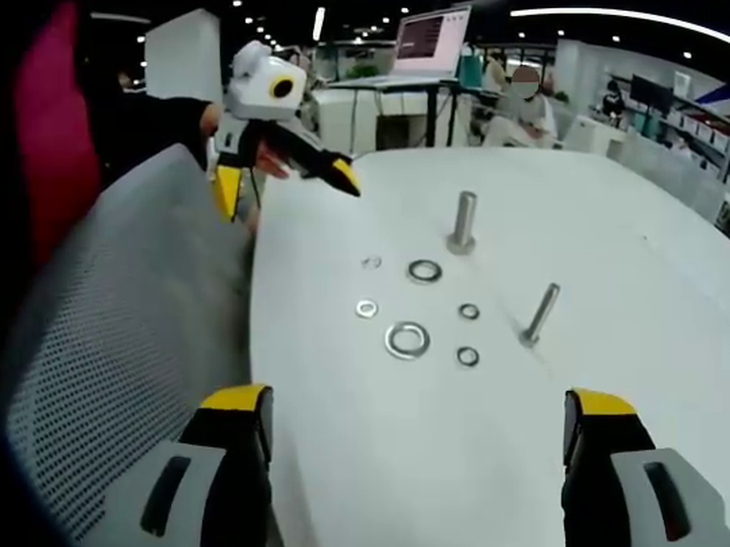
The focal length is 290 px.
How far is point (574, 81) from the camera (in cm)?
318.1
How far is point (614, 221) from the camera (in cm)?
42.2
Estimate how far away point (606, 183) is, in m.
0.60
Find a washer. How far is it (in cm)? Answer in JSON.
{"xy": [404, 328], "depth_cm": 23.4}
